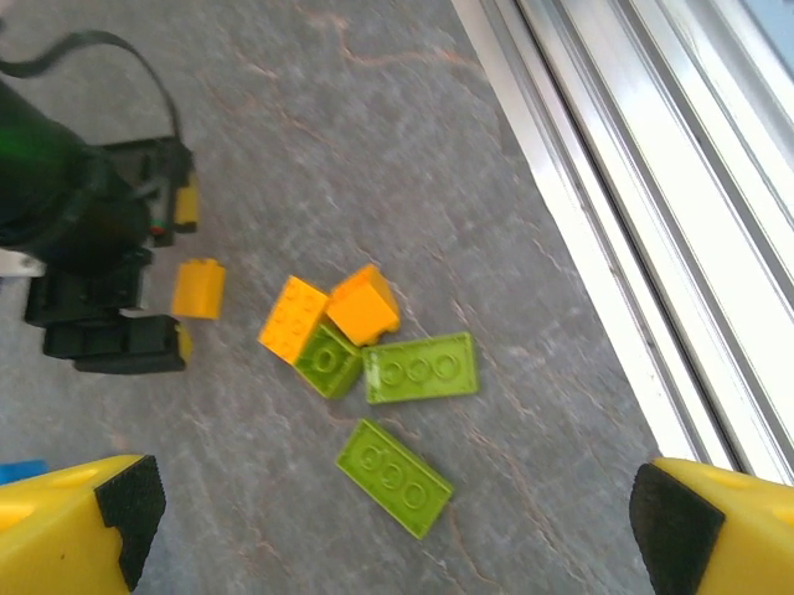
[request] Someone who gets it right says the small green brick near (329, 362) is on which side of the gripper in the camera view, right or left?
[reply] left
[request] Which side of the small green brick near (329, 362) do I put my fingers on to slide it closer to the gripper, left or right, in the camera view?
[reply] left
